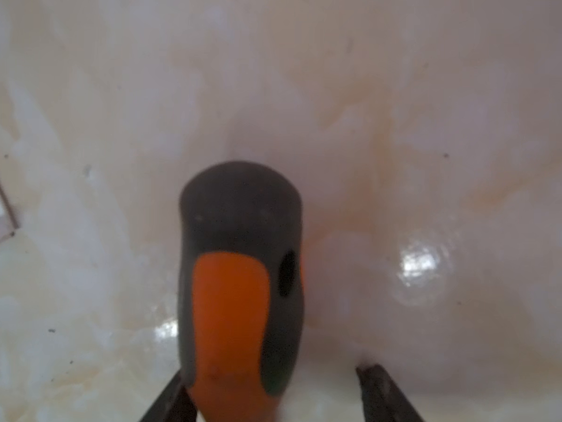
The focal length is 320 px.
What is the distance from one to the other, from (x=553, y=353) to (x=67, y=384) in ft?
0.503

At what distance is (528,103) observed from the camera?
73 mm

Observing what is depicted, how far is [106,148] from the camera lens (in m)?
0.085

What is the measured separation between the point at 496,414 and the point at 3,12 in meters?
0.172

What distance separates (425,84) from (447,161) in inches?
0.72

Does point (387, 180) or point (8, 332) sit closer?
point (387, 180)

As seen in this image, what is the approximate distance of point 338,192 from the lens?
0.083 metres

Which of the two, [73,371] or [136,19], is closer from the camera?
[136,19]

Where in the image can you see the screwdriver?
[240,295]

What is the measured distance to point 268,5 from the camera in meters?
0.072

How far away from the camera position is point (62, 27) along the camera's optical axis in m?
0.078

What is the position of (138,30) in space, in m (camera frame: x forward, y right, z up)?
(0.076, -0.035, 0.041)

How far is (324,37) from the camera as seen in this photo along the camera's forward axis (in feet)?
0.239

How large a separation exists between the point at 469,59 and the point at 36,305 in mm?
140

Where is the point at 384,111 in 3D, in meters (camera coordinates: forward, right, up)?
(0.076, 0.025, 0.023)

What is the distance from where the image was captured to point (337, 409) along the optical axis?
0.102m

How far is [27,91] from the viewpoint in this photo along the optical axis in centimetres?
8.3
